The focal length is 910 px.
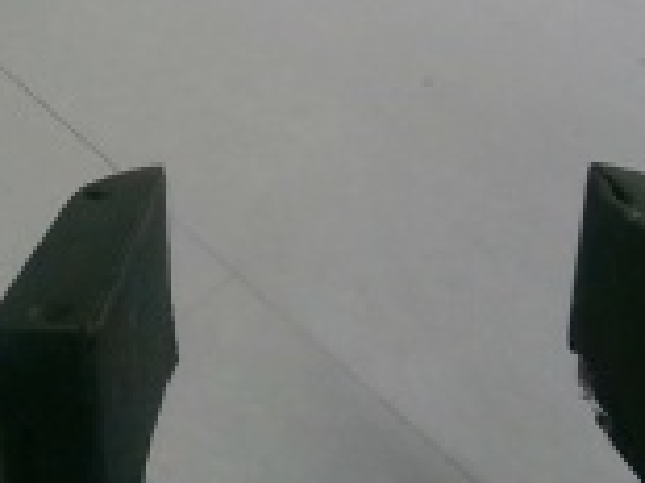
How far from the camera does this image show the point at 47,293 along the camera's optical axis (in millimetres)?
75

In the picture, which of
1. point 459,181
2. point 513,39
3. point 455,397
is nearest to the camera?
point 455,397

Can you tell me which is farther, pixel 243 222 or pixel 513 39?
pixel 513 39

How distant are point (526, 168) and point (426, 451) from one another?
0.062 meters

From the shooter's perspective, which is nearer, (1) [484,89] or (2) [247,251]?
(2) [247,251]

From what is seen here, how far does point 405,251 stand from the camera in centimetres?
16.9

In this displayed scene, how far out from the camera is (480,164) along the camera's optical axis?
18.0cm

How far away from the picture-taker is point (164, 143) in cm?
18.5

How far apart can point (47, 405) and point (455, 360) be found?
0.096m

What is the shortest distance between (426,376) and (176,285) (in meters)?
0.047

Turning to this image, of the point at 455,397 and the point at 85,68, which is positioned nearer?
the point at 455,397

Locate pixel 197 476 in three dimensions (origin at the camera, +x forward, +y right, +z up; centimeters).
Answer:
(14.6, -2.0, -3.7)

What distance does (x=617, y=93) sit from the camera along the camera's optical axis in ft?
0.623

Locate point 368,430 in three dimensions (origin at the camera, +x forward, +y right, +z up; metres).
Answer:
(0.150, 0.007, -0.031)

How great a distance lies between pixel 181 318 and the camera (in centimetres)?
16.2

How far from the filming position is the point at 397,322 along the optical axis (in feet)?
0.527

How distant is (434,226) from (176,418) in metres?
0.059

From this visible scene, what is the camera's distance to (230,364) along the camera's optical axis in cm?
15.7

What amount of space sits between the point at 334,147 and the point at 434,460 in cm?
6.6

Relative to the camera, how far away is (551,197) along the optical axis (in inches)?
6.90

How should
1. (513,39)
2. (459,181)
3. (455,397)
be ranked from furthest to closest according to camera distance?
(513,39) → (459,181) → (455,397)

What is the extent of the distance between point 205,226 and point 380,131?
0.041 metres

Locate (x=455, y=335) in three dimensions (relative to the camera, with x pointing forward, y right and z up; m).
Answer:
(0.159, 0.023, -0.016)
